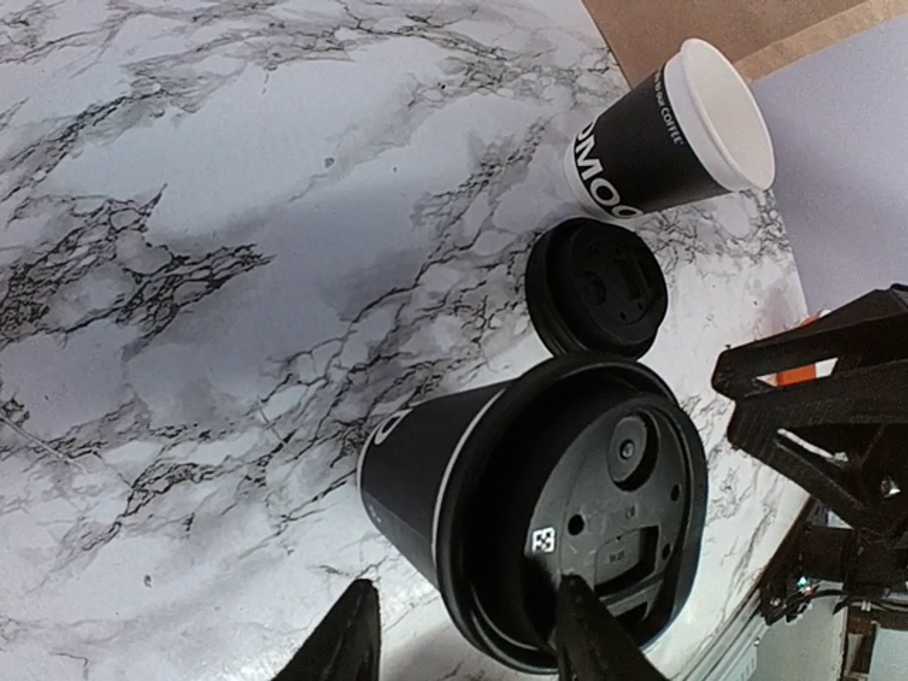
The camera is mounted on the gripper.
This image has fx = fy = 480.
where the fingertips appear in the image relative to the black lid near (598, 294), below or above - Below.
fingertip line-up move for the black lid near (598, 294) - 0.071 m to the right and 0.011 m up.
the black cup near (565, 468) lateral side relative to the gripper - Right.
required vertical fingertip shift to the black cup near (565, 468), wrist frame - 0.025 m up.
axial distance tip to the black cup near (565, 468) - 0.014 m.
